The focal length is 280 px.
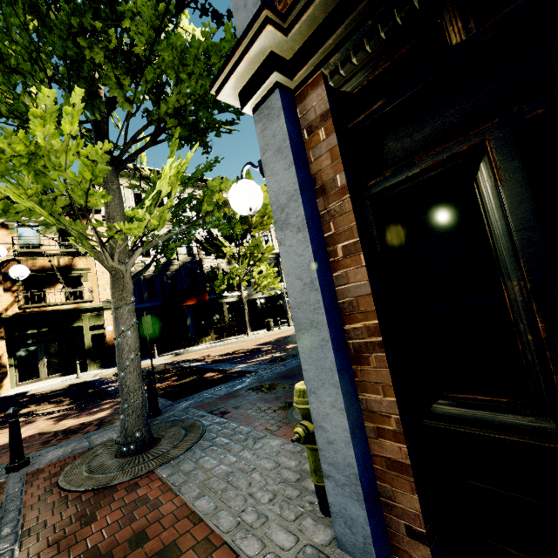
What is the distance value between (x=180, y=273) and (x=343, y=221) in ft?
72.2

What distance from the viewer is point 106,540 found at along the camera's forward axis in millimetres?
2334

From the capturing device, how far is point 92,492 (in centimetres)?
313

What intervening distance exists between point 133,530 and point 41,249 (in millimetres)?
17987

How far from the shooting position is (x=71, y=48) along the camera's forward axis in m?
3.36

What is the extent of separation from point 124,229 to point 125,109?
2.14m

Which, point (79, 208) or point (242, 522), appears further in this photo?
point (79, 208)

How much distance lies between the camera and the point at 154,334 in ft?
70.2

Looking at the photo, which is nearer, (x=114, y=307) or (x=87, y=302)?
(x=114, y=307)

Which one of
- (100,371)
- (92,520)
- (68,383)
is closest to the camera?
(92,520)

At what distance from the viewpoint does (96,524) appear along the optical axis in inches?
101

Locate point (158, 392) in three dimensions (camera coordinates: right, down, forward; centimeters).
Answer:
(-351, 331, 812)

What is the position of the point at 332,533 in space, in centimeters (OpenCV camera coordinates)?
(37, 176, 193)

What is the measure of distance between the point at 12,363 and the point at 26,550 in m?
18.0

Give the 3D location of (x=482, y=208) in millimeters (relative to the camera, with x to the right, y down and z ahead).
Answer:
(1048, -361, 1436)

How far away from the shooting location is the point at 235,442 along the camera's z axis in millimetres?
3621

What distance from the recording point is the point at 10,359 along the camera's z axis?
1525 cm

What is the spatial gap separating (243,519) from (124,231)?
292cm

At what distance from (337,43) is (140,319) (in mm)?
20875

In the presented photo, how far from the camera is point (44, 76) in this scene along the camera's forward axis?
3592 mm

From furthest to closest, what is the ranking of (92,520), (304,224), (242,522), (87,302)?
1. (87,302)
2. (92,520)
3. (242,522)
4. (304,224)

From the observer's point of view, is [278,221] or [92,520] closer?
[278,221]

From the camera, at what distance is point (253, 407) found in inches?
193
